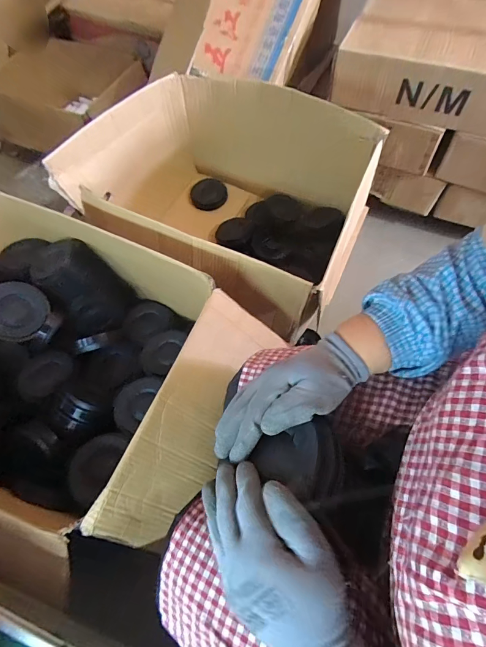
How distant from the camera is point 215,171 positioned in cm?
119.1

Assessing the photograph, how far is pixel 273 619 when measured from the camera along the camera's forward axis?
0.24m

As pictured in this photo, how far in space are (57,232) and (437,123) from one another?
4.227ft

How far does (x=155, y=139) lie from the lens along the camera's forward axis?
104.6 centimetres

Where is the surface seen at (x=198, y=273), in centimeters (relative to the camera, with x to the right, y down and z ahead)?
(-8.2, -9.3, 64.4)

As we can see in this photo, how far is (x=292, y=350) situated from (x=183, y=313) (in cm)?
46.5

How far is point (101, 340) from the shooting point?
74.6cm

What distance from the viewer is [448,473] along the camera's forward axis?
221 mm

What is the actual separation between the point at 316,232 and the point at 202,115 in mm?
471

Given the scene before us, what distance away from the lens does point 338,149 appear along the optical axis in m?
1.07

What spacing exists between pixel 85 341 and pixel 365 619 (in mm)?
658

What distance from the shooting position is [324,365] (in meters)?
0.33

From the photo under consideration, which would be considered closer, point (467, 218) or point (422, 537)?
point (422, 537)

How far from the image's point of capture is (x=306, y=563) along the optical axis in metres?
0.24

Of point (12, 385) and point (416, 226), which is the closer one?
point (12, 385)

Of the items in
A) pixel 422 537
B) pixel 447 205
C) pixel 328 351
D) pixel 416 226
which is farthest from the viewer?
pixel 416 226

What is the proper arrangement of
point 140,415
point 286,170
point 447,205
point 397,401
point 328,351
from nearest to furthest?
point 328,351 < point 397,401 < point 140,415 < point 286,170 < point 447,205

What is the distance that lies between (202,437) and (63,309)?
1.448 ft

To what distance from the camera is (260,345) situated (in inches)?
26.39

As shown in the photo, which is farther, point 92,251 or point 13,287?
point 92,251

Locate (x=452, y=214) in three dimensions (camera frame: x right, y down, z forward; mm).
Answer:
(879, -457, 1466)

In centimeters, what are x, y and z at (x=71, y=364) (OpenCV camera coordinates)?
(-36.2, 8.7, 73.6)

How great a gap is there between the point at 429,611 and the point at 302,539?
0.08 m
